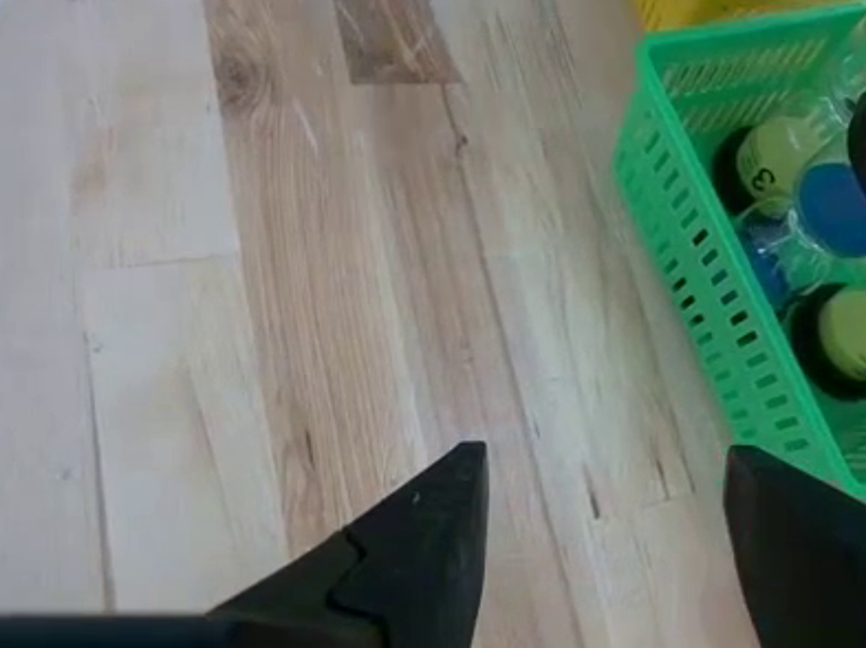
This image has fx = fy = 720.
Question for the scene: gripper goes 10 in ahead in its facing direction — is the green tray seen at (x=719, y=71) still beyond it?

no

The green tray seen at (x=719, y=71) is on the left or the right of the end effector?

right

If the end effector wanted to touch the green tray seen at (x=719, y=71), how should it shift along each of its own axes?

right by 2.0 in; up by 2.3 in; forward by 6.6 in

